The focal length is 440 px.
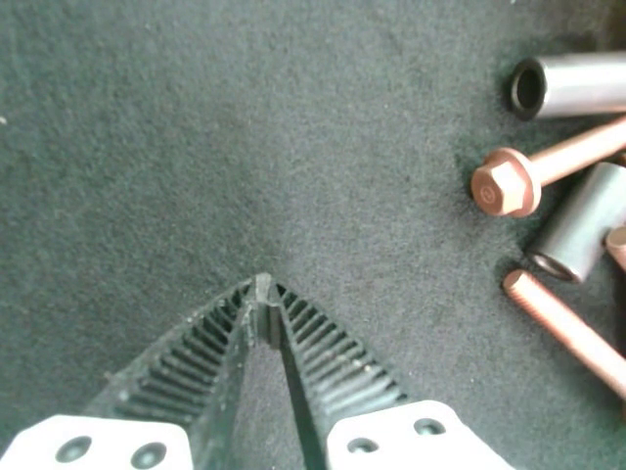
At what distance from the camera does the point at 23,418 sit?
121 mm

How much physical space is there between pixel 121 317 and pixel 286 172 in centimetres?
6.1

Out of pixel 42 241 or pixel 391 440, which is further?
pixel 42 241

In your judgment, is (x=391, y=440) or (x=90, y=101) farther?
(x=90, y=101)

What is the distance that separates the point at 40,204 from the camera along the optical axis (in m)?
0.12

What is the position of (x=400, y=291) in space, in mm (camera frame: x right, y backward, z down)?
(27, -133, 17)

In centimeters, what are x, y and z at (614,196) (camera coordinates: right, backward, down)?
(8.7, -12.7, -1.1)

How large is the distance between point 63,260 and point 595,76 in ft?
0.51

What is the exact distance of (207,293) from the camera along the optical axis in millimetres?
127

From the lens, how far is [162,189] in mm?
123

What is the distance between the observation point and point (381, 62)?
127 millimetres

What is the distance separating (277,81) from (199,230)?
4.7 cm

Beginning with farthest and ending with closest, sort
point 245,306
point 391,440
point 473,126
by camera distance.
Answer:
point 473,126, point 245,306, point 391,440

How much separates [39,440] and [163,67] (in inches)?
3.66

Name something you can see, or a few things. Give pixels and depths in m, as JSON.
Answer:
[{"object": "sleeve", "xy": [567, 87], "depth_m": 0.121}]

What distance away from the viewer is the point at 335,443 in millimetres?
74

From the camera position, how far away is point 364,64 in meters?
0.13

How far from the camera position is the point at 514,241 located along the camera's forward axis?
0.14m
